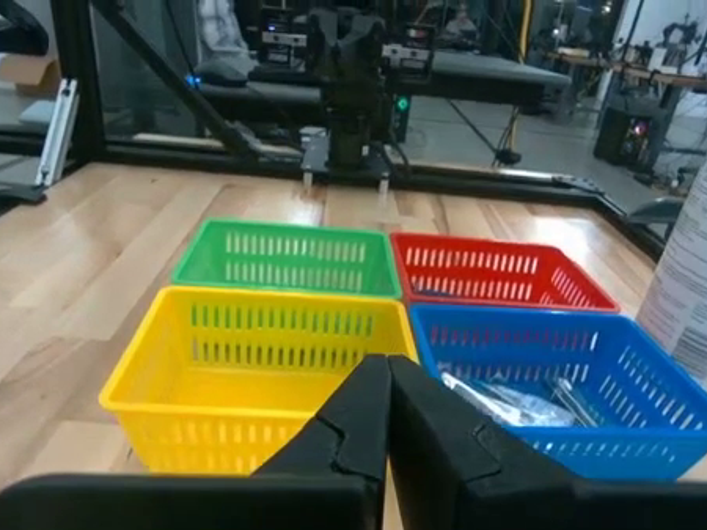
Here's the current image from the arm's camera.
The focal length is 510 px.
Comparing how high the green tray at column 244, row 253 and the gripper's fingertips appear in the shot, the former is higher.
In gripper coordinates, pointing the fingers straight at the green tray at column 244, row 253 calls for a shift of 10 centimeters to the left and 7 centimeters down.
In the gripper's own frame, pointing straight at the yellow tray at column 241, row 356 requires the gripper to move down.
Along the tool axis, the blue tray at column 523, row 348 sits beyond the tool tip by 21 centimeters.
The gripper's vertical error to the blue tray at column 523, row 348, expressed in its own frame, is 10 centimeters down.
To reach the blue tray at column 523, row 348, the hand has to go right.
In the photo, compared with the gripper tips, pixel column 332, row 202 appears higher.
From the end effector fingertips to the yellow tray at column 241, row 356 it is 24 centimeters.
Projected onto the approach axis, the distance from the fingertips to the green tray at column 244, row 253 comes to 32 centimeters.
